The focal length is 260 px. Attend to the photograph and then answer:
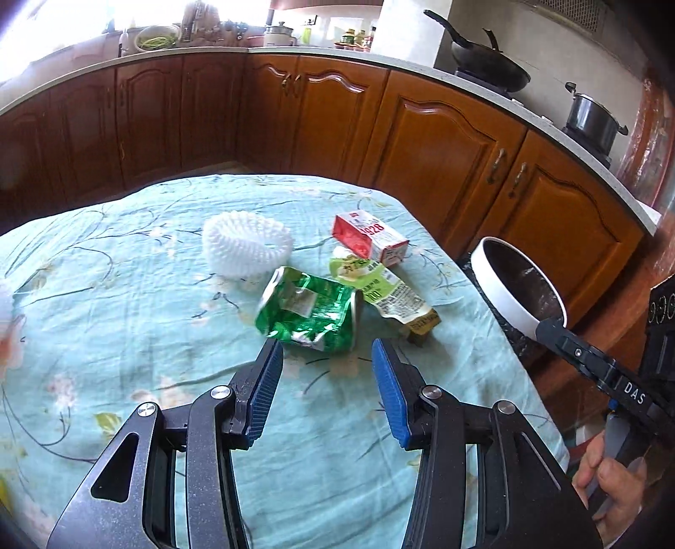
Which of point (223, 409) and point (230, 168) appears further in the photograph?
point (230, 168)

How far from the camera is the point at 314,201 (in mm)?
382

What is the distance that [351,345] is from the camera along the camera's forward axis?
0.189 metres

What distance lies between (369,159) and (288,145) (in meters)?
0.448

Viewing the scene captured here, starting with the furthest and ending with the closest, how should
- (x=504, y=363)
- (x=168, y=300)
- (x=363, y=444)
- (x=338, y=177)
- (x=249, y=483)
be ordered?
(x=338, y=177) > (x=504, y=363) > (x=168, y=300) > (x=363, y=444) > (x=249, y=483)

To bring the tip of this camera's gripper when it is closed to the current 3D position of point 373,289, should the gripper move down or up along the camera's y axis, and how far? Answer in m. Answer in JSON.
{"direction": "up", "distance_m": 0.023}

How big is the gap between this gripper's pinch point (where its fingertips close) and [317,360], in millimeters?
79

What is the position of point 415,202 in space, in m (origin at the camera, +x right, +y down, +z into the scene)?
(0.292, -0.241, 0.783)

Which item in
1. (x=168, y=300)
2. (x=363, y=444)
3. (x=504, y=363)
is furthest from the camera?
(x=504, y=363)

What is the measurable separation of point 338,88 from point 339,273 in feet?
2.822

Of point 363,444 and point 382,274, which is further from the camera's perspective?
point 382,274

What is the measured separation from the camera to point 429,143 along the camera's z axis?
2.147 ft

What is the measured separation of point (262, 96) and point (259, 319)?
128.8 centimetres

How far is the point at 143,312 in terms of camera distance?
193 millimetres

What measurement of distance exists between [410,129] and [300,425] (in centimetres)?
80.6

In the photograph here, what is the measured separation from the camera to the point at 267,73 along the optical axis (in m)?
0.951

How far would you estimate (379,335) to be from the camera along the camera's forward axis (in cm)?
23.3

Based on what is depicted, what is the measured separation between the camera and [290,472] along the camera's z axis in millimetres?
136

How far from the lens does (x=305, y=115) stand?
930 mm

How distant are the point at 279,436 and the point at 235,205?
0.291 m

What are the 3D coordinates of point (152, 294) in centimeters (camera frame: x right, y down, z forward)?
(-16.4, 1.6, 20.8)

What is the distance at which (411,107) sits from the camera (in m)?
0.635

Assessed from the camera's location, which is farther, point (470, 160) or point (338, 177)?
point (338, 177)

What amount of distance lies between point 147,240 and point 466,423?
329 mm

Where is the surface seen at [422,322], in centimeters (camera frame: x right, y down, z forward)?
(8.4, 3.9, 21.1)

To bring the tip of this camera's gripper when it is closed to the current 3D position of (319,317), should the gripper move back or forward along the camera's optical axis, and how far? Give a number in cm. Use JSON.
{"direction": "forward", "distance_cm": 6.9}

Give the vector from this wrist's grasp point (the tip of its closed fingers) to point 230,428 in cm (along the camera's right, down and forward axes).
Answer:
(-2.8, 1.1, -6.6)
